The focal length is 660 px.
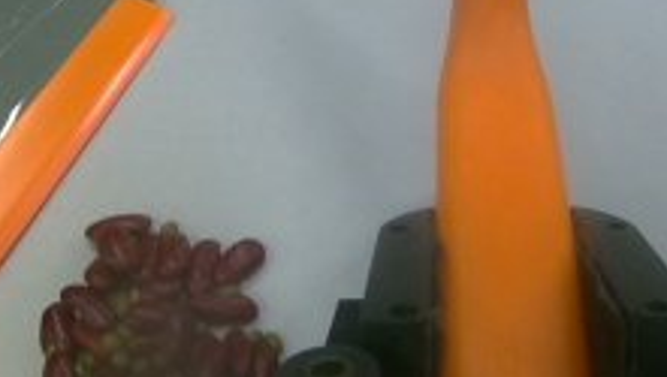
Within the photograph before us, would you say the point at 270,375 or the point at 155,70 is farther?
the point at 155,70

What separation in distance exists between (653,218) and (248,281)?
0.114 m

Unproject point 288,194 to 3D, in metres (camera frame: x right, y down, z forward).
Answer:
(-0.012, 0.002, 0.189)

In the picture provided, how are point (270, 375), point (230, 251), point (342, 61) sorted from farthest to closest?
point (342, 61)
point (230, 251)
point (270, 375)

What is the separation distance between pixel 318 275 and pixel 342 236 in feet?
0.043

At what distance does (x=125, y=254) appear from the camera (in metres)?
0.175

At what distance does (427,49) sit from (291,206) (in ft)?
0.242

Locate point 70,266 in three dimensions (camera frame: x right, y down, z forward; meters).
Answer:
(-0.066, 0.021, 0.180)

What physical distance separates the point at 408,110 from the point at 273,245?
61mm

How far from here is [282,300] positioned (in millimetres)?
170

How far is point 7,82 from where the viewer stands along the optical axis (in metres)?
0.217

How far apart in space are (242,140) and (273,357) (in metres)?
0.069

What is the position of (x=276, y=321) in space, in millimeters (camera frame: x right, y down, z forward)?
(-14, 33, 167)

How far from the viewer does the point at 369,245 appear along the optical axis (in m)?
0.177

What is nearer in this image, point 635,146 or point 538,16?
point 635,146

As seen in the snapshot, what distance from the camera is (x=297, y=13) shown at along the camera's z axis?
231 mm

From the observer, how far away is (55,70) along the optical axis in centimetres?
21.9

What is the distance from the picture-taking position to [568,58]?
21.3 centimetres

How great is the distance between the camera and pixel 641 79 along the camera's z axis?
0.677ft

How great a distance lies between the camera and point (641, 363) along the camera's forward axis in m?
0.068

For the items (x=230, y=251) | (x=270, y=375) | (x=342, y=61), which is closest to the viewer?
(x=270, y=375)

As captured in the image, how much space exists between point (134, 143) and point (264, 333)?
7.3 cm
